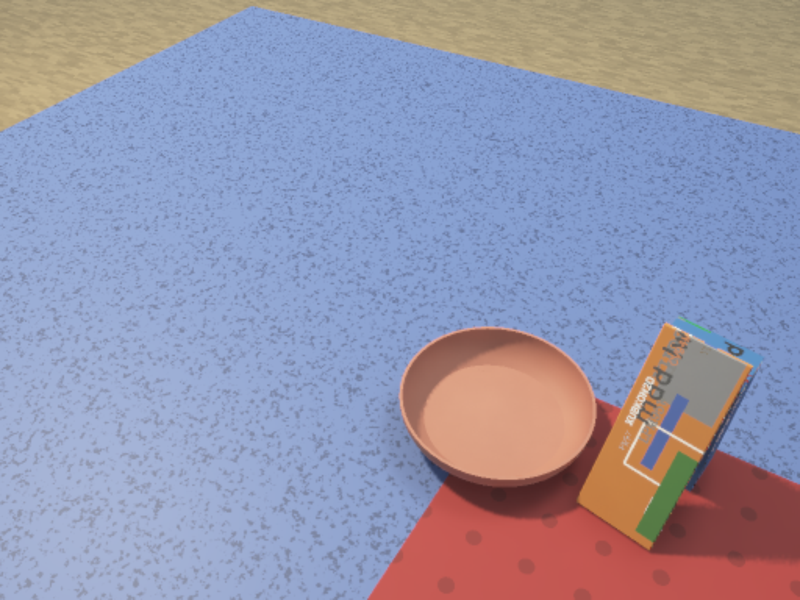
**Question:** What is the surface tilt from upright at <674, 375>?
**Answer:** 28 deg

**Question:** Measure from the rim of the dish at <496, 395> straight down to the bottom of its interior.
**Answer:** 21 millimeters

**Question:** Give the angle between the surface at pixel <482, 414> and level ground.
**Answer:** 0 deg

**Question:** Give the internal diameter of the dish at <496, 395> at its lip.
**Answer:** 112 millimeters

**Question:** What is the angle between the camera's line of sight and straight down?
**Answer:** 47 deg

